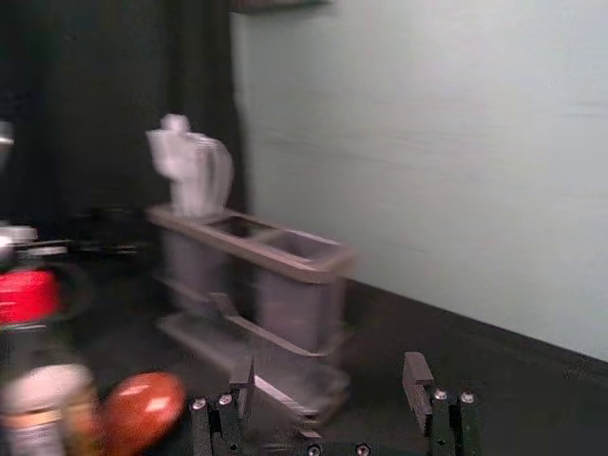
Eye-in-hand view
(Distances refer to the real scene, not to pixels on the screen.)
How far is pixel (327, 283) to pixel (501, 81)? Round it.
approx. 58 cm

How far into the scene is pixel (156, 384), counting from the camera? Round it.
approx. 35 cm

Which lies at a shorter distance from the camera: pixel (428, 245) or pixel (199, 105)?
pixel (428, 245)

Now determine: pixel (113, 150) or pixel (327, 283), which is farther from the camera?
pixel (113, 150)

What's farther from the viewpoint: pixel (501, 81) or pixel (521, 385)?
pixel (501, 81)

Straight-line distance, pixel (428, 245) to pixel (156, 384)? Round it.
approx. 65 cm

